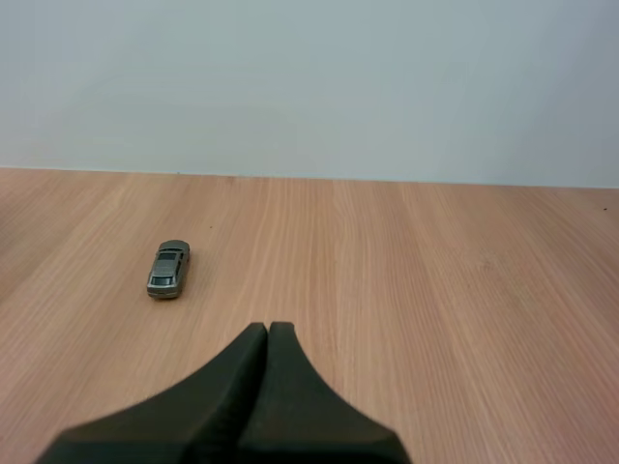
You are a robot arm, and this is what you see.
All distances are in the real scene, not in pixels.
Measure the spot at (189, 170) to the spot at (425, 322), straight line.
~0.349 m
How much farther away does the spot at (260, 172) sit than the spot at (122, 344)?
by 0.219 m
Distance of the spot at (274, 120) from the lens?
Roughly 0.443 m.
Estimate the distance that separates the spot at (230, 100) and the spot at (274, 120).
0.054 m or so.
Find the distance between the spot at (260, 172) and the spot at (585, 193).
Somewhere around 0.412 m.
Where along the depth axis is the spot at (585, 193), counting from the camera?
0.467 m.
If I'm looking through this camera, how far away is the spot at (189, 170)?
Roughly 0.484 m from the viewpoint.
